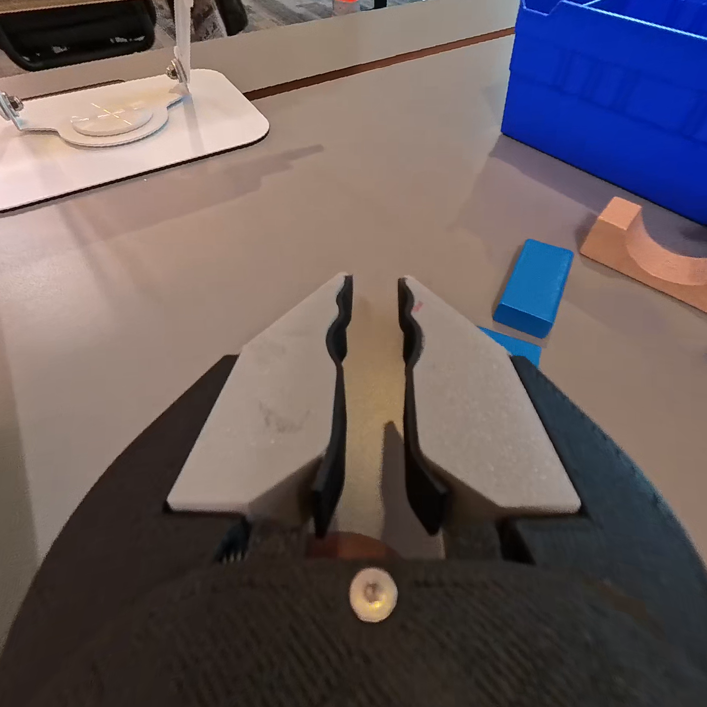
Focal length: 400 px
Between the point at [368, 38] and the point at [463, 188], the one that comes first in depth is the point at [463, 188].
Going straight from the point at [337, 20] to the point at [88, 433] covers 0.586m.
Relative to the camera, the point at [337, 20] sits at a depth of 0.502m.
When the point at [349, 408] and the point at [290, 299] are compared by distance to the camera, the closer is the point at [349, 408].
